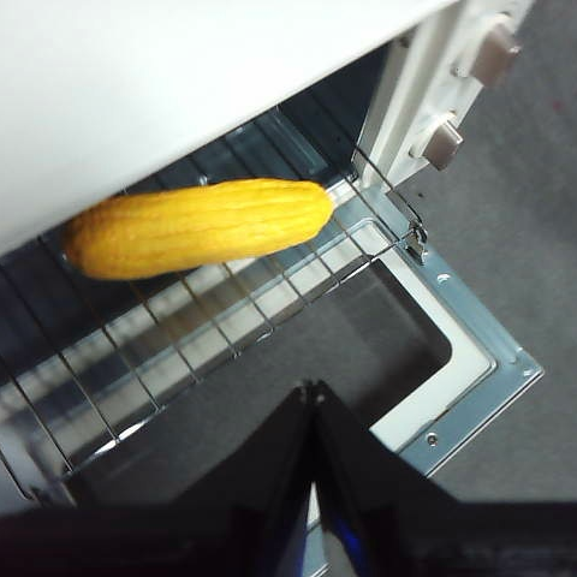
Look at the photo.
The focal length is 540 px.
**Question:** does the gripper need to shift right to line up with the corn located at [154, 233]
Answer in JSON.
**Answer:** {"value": false}

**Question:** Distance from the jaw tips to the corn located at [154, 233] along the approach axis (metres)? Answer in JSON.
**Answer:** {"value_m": 0.144}

